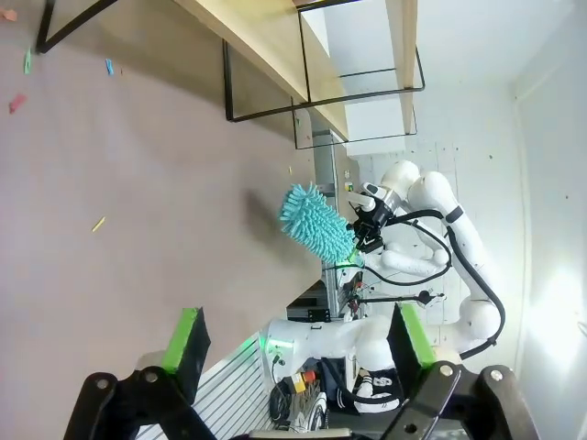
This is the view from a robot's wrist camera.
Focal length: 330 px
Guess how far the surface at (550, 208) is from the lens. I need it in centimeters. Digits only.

231.5

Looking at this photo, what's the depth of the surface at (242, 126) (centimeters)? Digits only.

65.7

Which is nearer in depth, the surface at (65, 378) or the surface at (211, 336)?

surface at (65, 378)

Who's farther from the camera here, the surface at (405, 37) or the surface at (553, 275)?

surface at (553, 275)

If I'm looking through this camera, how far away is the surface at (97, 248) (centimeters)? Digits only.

31.5

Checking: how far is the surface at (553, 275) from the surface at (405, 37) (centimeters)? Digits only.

303.3

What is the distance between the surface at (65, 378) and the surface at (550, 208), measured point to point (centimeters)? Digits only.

325.1

